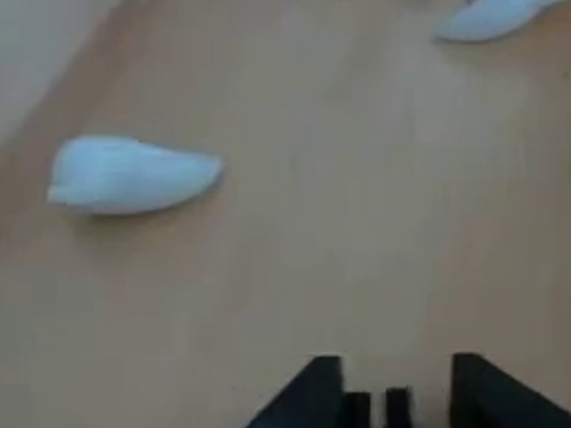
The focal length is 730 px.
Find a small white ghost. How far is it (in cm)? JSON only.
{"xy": [121, 177], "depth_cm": 13.4}
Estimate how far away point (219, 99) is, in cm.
15.4
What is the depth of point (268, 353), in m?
0.11
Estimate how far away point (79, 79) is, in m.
0.16
